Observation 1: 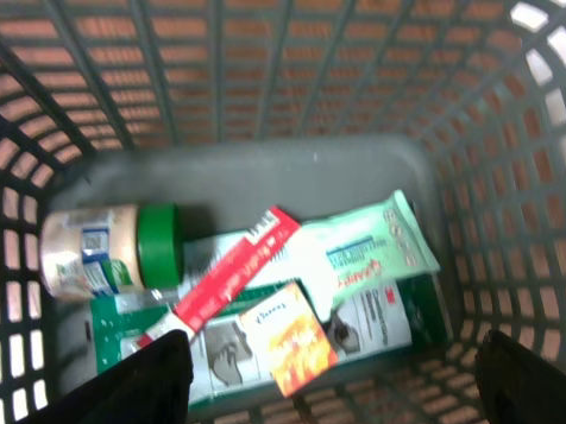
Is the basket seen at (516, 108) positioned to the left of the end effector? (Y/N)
N

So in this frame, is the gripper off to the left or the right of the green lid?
right

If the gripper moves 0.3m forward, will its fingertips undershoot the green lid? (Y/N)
N

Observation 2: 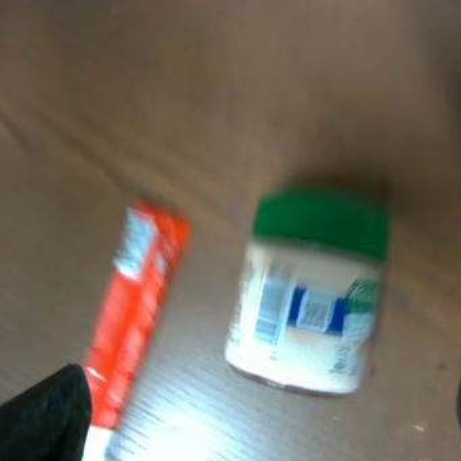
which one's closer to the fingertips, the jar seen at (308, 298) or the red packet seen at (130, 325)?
the jar

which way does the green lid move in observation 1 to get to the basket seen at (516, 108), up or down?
up

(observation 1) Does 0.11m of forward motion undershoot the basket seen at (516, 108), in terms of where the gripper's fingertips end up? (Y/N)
Y

